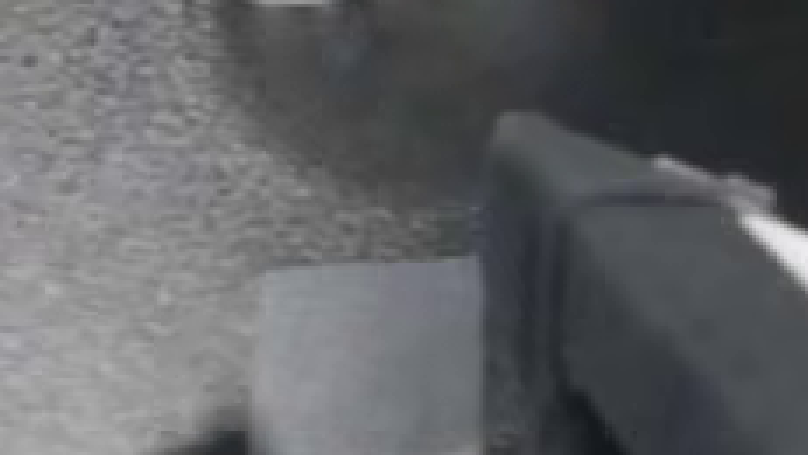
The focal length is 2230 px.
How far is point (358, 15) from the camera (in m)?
0.188
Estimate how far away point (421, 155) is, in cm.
18.0
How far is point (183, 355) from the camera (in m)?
0.179
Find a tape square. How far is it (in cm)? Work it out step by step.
Location: (369, 365)
Endpoints: (249, 379), (483, 364)
Size in pixels = sqrt((483 - 249)^2 + (379 - 364)^2) = 234 px
Physical size ≈ 1.9 cm
Distance = focal length * physical size / size in pixels = 2230 * 1.9 / 234 = 18.1 cm
